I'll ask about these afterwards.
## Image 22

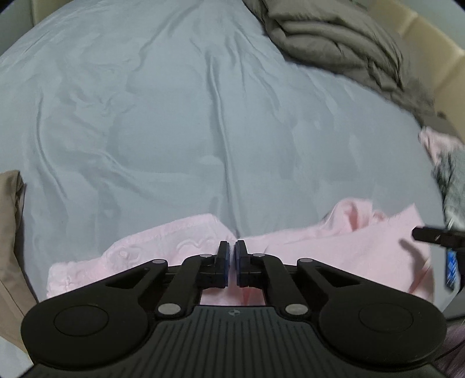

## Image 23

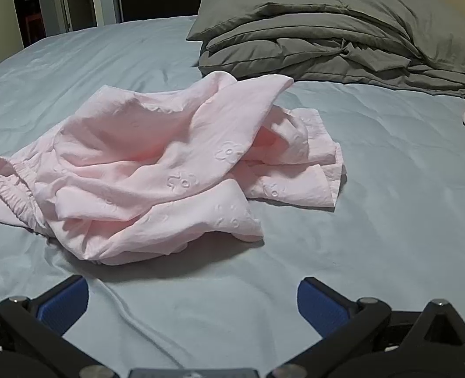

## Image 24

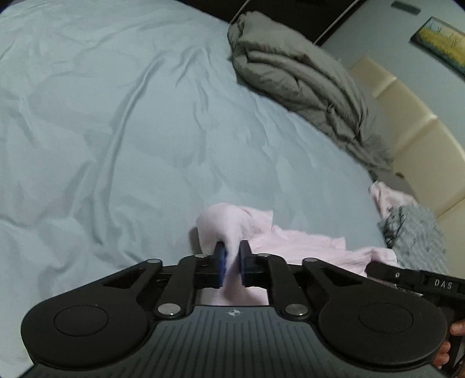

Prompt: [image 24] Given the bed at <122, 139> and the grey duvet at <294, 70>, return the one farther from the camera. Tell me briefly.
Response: Probably the grey duvet.

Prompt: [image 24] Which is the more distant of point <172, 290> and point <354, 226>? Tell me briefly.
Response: Point <354, 226> lies farther out.

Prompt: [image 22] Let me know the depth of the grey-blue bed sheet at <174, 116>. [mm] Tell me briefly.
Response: Estimated at 257 mm.

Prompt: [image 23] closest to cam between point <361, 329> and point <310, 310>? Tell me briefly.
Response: Point <361, 329> is in front.

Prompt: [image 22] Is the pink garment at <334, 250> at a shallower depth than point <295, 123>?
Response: yes

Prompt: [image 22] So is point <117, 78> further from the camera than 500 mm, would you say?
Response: no

